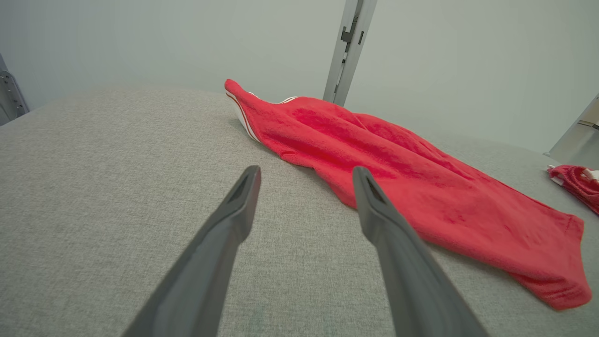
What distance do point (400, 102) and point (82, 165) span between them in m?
0.81

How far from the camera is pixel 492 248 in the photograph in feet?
0.65

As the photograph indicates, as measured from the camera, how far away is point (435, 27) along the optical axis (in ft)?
2.08

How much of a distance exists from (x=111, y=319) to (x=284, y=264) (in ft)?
0.39

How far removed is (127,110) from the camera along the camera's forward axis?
0.32 metres

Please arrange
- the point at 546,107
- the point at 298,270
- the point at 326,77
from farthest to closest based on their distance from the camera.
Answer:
the point at 546,107, the point at 326,77, the point at 298,270

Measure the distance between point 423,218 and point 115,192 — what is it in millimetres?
288

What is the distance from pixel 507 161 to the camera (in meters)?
0.41

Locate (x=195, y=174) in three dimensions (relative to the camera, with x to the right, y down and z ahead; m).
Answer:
(-0.107, 0.014, 0.235)

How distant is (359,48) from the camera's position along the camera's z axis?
66.2 centimetres

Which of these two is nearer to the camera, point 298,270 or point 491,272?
point 298,270

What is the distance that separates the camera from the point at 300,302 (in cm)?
16.1

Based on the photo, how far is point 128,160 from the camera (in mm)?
236

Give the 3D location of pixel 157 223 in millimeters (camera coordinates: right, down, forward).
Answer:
(-119, 52, 186)

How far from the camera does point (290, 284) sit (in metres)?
0.17

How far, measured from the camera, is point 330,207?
231 millimetres

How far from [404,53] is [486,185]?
0.51 meters

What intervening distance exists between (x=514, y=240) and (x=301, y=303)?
226mm

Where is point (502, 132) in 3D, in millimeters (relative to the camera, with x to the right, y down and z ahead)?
(782, -108, 845)

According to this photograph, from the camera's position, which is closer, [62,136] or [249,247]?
[249,247]

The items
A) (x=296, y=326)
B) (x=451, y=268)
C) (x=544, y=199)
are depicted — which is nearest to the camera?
(x=296, y=326)

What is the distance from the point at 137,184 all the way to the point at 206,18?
568 mm

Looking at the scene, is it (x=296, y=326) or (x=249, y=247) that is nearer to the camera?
(x=296, y=326)
